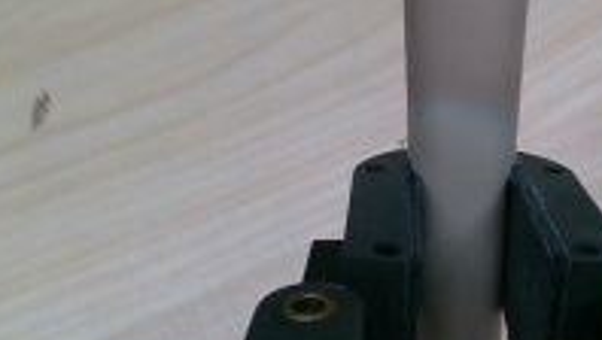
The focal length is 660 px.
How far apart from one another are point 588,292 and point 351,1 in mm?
194

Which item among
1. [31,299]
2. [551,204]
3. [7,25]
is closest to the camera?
[551,204]

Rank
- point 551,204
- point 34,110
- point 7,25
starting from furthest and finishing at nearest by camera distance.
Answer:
point 7,25
point 34,110
point 551,204

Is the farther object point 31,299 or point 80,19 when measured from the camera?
point 80,19

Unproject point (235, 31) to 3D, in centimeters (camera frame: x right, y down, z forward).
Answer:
(-2.3, -5.1, 25.4)

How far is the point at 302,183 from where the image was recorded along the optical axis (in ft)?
0.71

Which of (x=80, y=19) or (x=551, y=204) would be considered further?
(x=80, y=19)

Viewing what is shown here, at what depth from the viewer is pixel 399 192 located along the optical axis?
9.4cm

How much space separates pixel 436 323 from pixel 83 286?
0.14 m

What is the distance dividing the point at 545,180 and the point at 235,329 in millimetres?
125

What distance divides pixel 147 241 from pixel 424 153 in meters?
0.14

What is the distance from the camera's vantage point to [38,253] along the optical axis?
0.22 m

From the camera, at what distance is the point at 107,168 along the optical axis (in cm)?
23.3

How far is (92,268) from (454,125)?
0.16m

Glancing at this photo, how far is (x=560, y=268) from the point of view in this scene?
0.248ft

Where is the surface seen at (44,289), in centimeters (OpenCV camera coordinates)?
(-7.7, 3.7, 21.5)

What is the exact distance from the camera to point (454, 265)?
0.10 m

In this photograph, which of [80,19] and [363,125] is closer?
[363,125]

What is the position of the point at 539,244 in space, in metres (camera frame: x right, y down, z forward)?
(0.031, 0.010, 0.082)

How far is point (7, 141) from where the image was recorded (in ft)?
0.81

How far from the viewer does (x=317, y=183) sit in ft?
0.71

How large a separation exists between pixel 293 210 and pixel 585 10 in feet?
0.42

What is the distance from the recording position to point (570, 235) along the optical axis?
79mm
